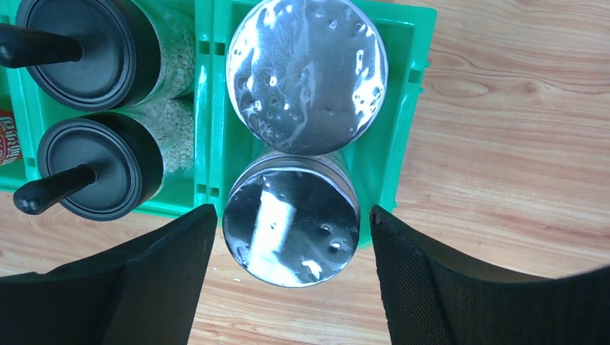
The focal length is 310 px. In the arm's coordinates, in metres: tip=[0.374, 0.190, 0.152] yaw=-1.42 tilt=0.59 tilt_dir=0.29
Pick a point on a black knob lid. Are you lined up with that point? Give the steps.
Black knob lid: at (30, 47)
Where the gripper would land: (290, 211)
Offset right in the picture ≈ -0.099 m
Offset up in the picture ≈ 0.074 m
Picture right, in the arm's axes = (cos(yaw), sin(yaw)) = (cos(-1.42), sin(-1.42)) = (0.150, -0.989)
Picture up, in the arm's axes = (-sin(yaw), cos(yaw)) = (0.989, 0.150)
Move = offset right × picture right + offset up × picture up = -0.099 × (0.150, -0.989) + 0.074 × (0.989, 0.150) = (0.058, 0.109) m
Target = tip + move = (0.374, 0.190) + (0.058, 0.109) = (0.432, 0.299) m
Distance to move = √(0.058² + 0.109²) = 0.123 m
Lined up (within 0.02 m)? 0.123 ≥ 0.02, so no
